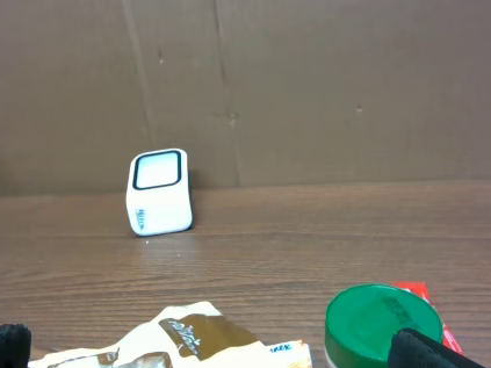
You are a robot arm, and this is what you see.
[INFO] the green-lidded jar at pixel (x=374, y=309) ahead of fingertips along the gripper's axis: 10.9 centimeters
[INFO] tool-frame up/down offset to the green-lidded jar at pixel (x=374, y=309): 7.9 centimeters down
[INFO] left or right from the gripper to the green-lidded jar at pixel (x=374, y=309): Right
